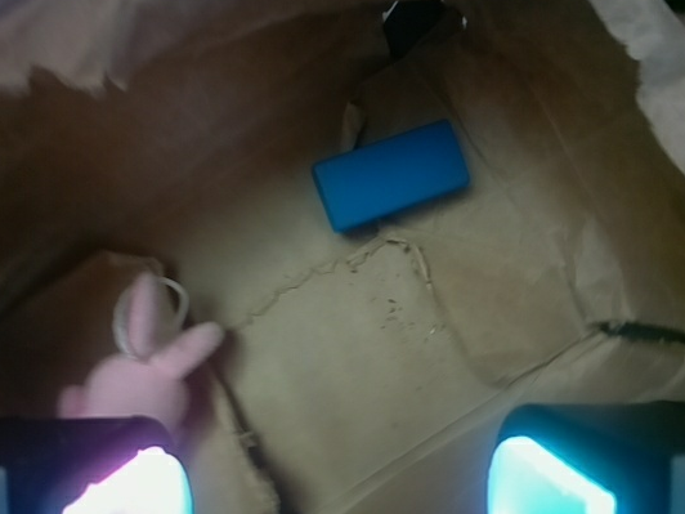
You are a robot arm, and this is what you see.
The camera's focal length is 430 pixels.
<question>If this photo were rotated 180 degrees, which side of the bunny would the blue block @ (367, 183) be on: left or right? Return JSON.</question>
<answer>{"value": "left"}</answer>
<question>Splitting the image down the middle, would the left piece hold more or less of the bunny than the right piece? Return JSON.</question>
<answer>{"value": "more"}</answer>
